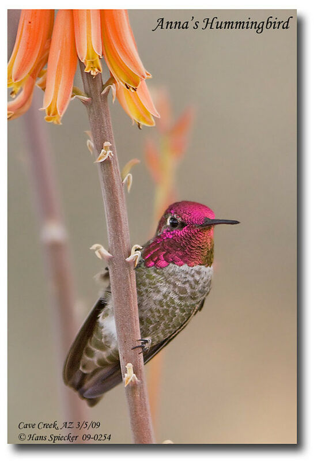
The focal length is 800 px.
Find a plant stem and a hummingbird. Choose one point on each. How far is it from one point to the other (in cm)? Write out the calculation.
Plant stem: pixel (117, 261), depth ≈ 28.5 cm
Hummingbird: pixel (157, 298), depth ≈ 29.3 cm
Gap across the image ≈ 2.0 cm
Depth gap = 29.3 - 28.5 = 0.8 cm
Straight-line distance = √(gap across the image² + depth gap²) = √(2.0² + 0.8²) = 2.2 cm
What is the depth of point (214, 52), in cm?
30.8
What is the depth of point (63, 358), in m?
0.302
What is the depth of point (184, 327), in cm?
30.1
